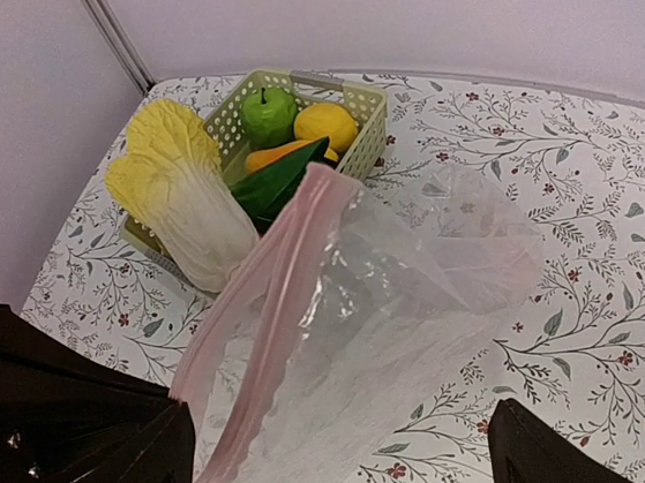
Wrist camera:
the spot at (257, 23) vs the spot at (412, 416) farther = spot at (257, 23)
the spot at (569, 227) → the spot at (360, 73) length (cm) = 39.2
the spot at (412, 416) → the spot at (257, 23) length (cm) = 59.7
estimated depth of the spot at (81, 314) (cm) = 47.2
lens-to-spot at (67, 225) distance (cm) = 56.8
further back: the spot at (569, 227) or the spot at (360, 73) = spot at (360, 73)
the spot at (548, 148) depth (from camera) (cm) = 43.8
